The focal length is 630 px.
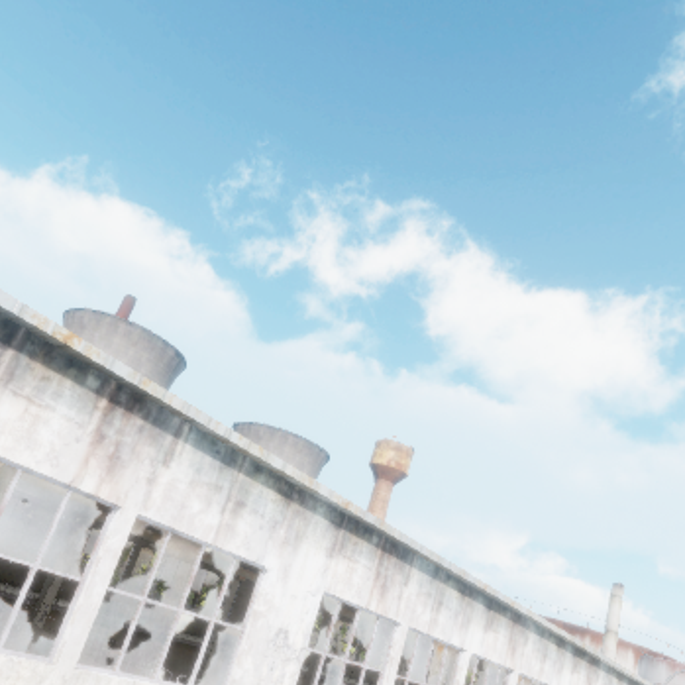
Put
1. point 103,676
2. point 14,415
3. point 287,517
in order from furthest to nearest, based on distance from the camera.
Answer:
1. point 287,517
2. point 103,676
3. point 14,415

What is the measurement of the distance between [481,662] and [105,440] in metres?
43.1

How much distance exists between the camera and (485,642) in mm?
20667

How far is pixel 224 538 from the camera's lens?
1206 cm

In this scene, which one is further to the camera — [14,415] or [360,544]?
[360,544]

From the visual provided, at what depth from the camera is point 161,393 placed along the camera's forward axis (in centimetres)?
1054

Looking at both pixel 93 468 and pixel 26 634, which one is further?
pixel 26 634

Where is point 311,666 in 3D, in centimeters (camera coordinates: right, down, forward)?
(-202, 1989, 3692)

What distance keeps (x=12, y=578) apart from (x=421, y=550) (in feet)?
63.9

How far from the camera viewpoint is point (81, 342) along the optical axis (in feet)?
30.9

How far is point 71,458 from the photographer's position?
9602 mm

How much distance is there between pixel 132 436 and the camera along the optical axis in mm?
10514

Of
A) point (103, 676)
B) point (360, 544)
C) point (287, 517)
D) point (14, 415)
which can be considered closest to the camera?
point (14, 415)

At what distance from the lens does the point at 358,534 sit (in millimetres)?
15474

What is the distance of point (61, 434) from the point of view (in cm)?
949

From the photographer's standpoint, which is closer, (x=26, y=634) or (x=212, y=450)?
(x=212, y=450)

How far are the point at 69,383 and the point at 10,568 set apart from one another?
21.2m

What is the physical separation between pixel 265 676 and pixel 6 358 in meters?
8.59

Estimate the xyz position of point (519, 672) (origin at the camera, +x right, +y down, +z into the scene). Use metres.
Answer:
(6.25, 12.00, 22.63)

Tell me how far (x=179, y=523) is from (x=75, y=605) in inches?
89.5

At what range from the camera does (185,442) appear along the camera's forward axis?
449 inches

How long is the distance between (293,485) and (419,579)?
618cm

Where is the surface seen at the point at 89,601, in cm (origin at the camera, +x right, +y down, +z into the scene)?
(-419, 431, 969)
